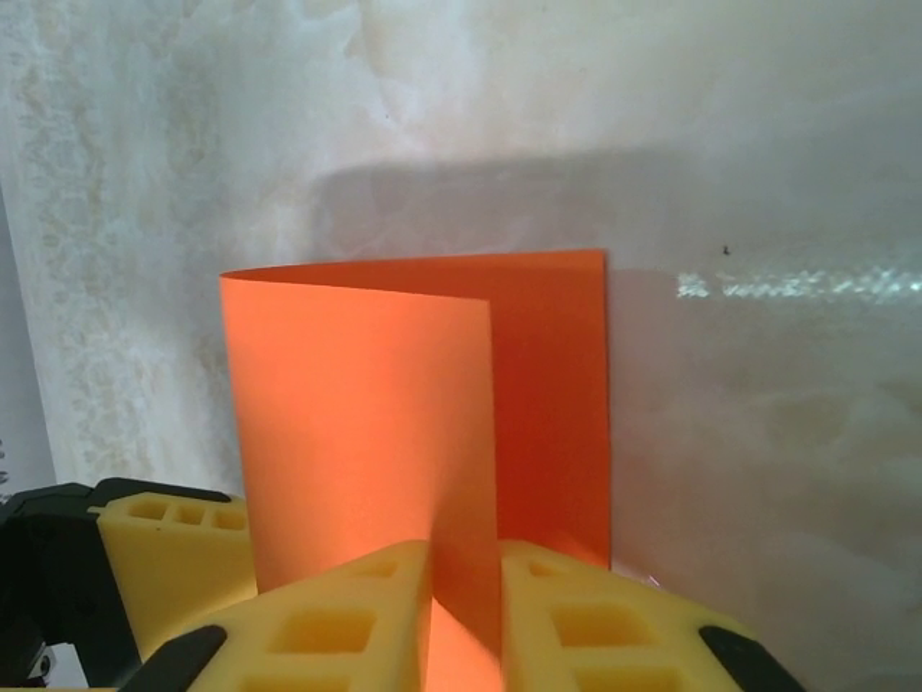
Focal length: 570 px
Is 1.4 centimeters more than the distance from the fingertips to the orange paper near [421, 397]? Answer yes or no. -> no
